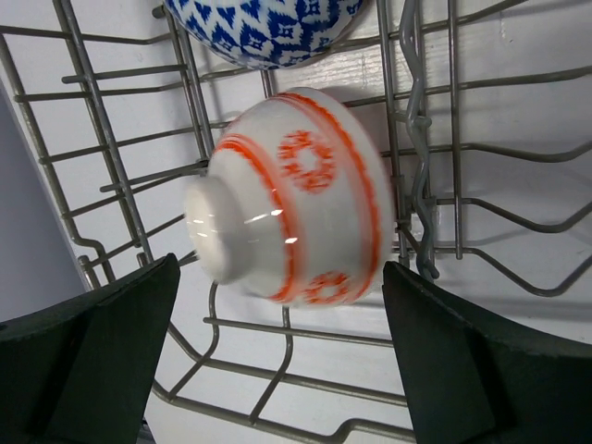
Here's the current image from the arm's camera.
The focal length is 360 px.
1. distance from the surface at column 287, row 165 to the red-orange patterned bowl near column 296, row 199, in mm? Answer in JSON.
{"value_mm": 14}
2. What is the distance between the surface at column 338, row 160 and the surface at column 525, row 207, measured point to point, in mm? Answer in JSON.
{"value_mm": 112}
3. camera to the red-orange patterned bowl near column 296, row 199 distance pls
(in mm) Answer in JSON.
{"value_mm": 136}
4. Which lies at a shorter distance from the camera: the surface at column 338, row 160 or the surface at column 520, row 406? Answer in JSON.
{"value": "surface at column 520, row 406"}
